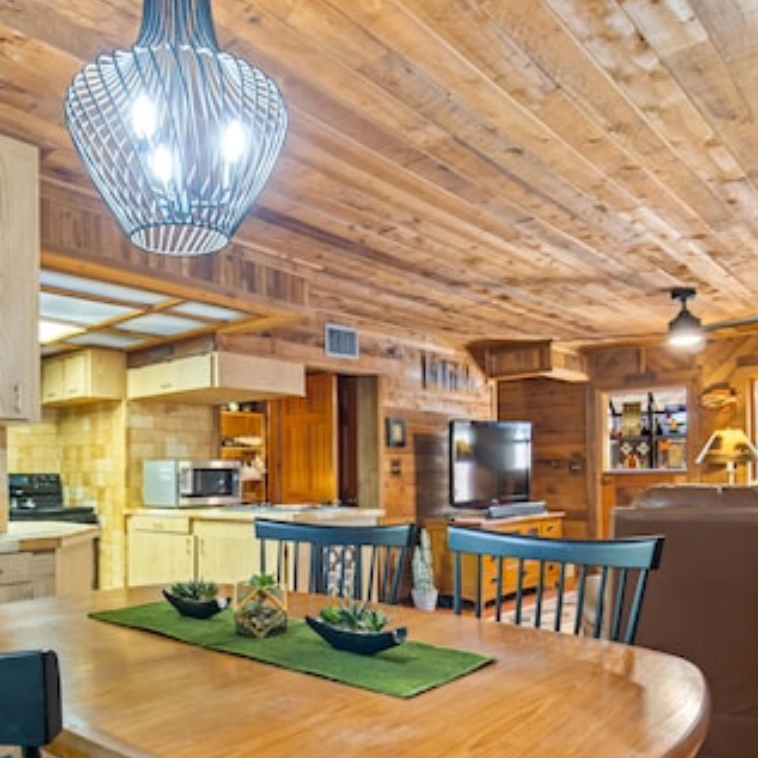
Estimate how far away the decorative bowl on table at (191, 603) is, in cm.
170.9
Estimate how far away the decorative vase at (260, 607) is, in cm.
154.6
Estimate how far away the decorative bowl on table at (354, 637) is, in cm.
135.3
